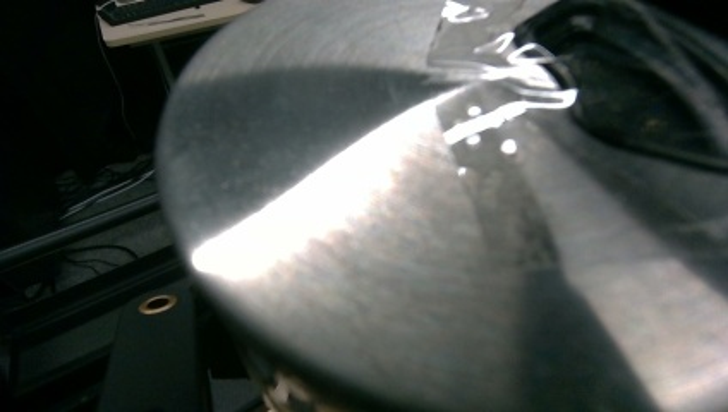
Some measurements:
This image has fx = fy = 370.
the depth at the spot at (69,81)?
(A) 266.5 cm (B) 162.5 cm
(B)
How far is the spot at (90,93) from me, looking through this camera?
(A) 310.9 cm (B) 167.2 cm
(B)
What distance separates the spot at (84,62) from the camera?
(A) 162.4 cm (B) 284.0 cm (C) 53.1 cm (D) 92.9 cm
(A)
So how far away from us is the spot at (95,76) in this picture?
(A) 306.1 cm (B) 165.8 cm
(B)
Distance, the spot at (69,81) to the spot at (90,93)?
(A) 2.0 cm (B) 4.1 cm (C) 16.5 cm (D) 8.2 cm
(D)
